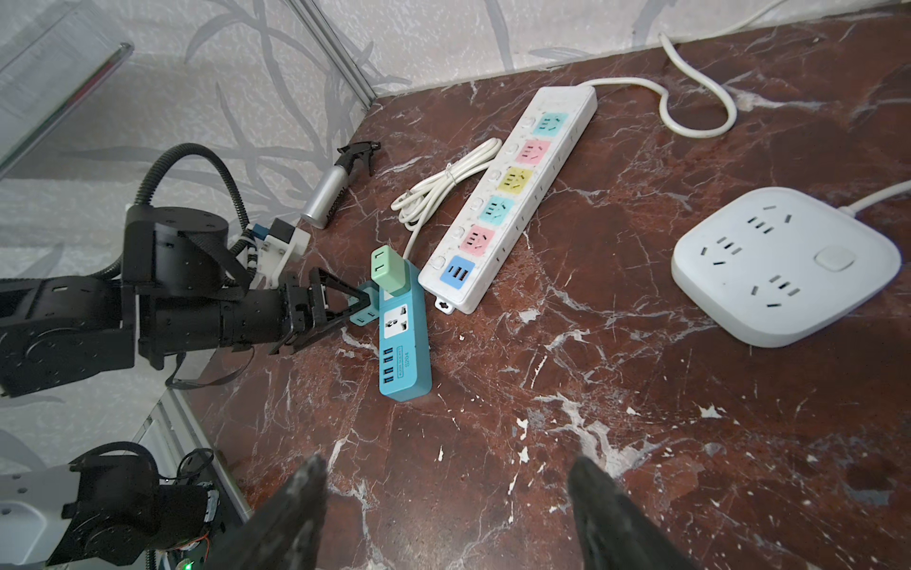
Considering only the image's vertical axis, the way the pale green plug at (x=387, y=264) lies from the blue power strip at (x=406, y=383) is up.
Measured against the universal socket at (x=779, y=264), the blue power strip falls to the left in the image.
Relative to the gripper, the pale green plug is on the left.
